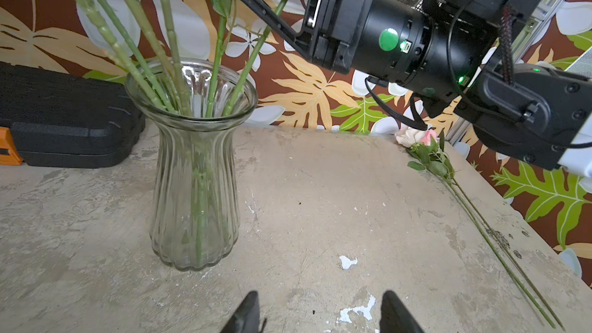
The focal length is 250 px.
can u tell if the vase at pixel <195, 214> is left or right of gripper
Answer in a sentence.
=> The side of the gripper that the vase at pixel <195, 214> is on is the left.
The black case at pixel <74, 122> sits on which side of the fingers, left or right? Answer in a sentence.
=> Relative to my fingers, the black case at pixel <74, 122> is on my left.
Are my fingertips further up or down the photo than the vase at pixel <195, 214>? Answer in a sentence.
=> In the photo, the fingertips appear further down.
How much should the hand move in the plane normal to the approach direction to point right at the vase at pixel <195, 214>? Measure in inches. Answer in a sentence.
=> It's 5.0 inches to the left and 2.7 inches down in the gripper's frame.
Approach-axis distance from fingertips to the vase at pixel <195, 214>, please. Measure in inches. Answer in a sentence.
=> Depth-wise, along the approach, the vase at pixel <195, 214> lies in front of the fingers by 5.6 inches.
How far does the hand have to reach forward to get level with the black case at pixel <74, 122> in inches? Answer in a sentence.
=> The black case at pixel <74, 122> lies ahead of the gripper tips, along the gripper axis, by 9.9 inches.
